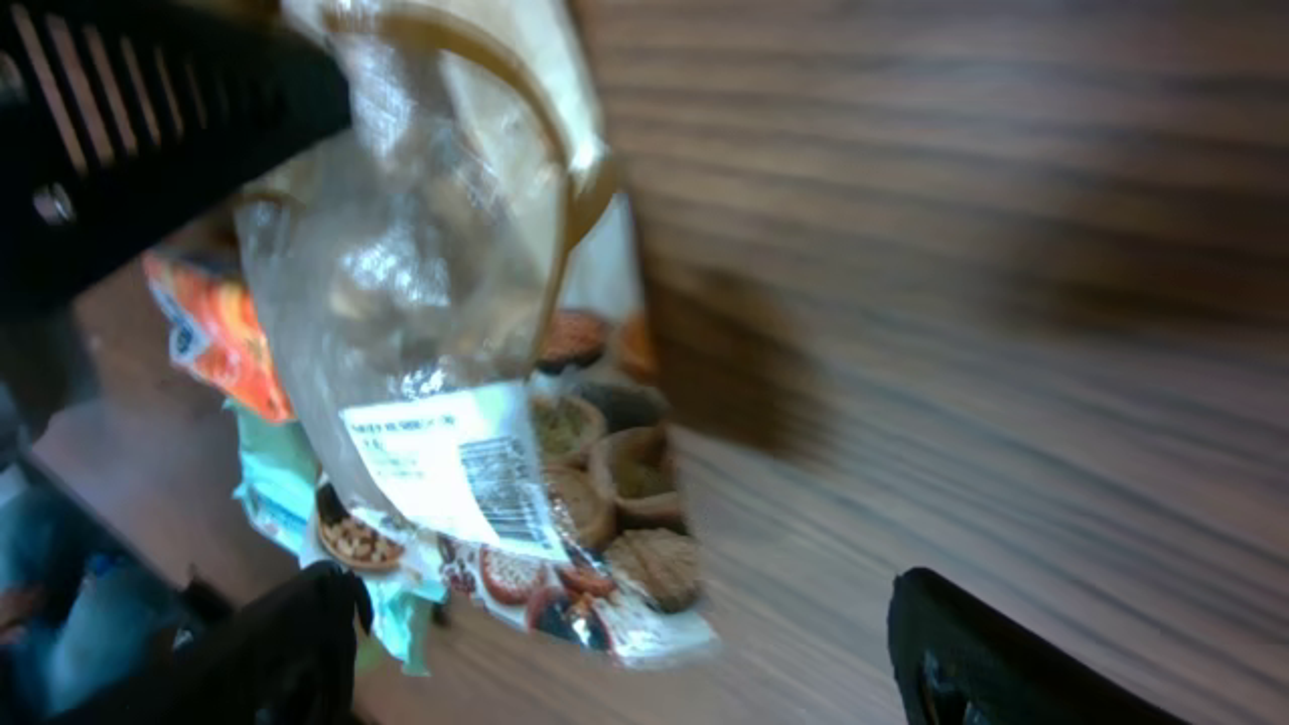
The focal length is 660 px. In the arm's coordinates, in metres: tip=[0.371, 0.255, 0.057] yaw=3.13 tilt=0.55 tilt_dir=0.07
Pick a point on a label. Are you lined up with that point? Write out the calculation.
Label: pixel (448, 468)
Where the gripper would land: (793, 405)
Offset right in the image ≈ -0.073 m
Offset up in the image ≈ -0.022 m
Image right, in the arm's axes = (cos(yaw), sin(yaw)) = (cos(3.13), sin(3.13)) = (-1.000, 0.012)
Image up, in the arm's axes = (-sin(yaw), cos(yaw)) = (-0.012, -1.000)
Move = offset right * image right + offset up * image up = -0.073 * (-1.000, 0.012) + (-0.022) * (-0.012, -1.000) = (0.073, 0.021) m
Goal = tip + move = (0.371, 0.255) + (0.073, 0.021) = (0.444, 0.276) m
Length of the move = sqrt(0.073^2 + 0.021^2) = 0.076 m
Lined up (within 0.02 m)? 0.076 >= 0.02, so no
